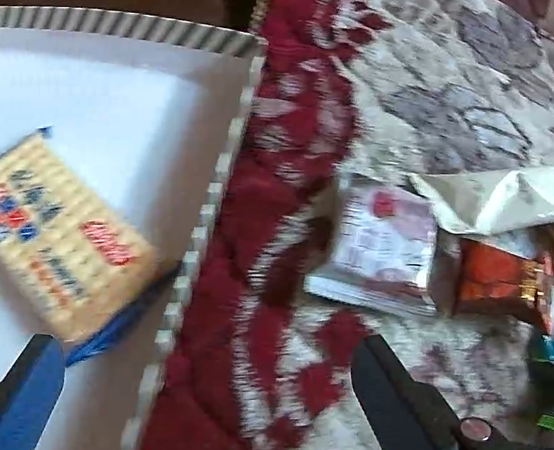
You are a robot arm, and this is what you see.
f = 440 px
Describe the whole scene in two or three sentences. A white tray or box with a striped rim sits on a patterned red and cream fabric, holding a packet with a biscuit-like design and blue ends. Several small packets lie on the fabric to the right, including a pale one, a whitish one and a shiny reddish-brown one. Two dark gripper fingers reach in from the bottom edge.
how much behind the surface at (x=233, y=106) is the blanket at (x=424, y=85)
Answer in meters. 0.066 m
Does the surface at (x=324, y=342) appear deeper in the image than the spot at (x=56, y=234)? yep
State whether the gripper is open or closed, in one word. Open
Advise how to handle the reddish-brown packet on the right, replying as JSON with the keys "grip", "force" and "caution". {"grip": "pinch across the middle of the packet", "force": "gentle", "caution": "avoid catching the fabric underneath or the whitish packet next to it"}
